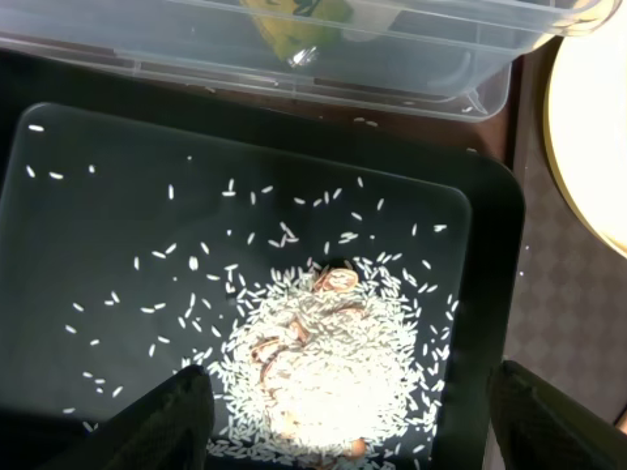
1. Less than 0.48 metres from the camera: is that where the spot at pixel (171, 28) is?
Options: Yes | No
Yes
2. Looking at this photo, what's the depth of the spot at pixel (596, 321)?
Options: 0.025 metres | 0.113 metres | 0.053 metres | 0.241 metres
0.241 metres
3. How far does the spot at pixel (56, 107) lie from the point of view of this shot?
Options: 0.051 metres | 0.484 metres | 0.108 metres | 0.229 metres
0.229 metres
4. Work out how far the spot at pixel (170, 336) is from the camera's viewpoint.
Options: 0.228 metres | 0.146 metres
0.228 metres
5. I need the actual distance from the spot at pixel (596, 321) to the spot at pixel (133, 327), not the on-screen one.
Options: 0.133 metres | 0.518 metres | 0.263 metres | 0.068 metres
0.263 metres
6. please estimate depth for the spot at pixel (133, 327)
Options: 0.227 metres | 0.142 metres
0.227 metres
